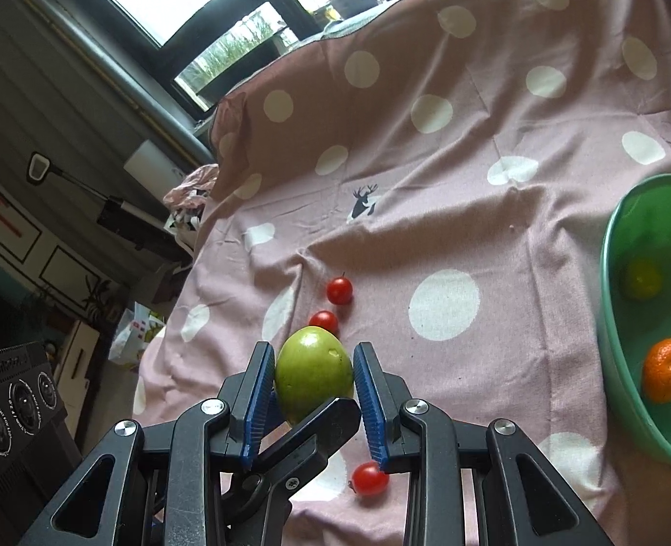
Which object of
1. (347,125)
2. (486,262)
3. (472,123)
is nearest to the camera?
(486,262)

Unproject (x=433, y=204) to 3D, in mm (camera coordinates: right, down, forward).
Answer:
(101, -70, 291)

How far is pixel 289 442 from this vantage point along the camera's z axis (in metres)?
0.086

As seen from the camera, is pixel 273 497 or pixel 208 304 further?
pixel 208 304

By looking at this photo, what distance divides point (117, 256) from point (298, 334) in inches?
87.08

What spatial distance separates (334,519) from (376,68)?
58.8 centimetres

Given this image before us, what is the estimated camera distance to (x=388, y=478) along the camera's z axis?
0.178 metres

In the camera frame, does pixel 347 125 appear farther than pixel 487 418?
Yes

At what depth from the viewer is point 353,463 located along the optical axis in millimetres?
208

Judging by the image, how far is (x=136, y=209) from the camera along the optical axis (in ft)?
3.667

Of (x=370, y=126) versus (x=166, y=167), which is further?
(x=166, y=167)

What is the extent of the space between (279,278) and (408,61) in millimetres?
404

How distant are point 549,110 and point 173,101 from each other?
4.514ft

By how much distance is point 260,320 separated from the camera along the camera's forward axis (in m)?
0.356

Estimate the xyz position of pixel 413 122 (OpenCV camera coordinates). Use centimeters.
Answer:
(11.8, -21.9, 39.2)

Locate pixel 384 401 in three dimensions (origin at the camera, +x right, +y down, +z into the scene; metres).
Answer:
(0.015, 0.037, 0.081)

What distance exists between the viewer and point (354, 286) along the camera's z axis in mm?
321

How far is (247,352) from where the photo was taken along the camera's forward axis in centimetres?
33.3

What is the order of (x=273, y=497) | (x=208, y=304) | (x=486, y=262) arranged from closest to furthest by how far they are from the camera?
(x=273, y=497) → (x=486, y=262) → (x=208, y=304)

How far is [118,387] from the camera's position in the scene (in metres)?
1.262

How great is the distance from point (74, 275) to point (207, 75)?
1.716 metres

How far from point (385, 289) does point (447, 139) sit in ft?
0.745

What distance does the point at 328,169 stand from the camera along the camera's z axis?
48.8cm
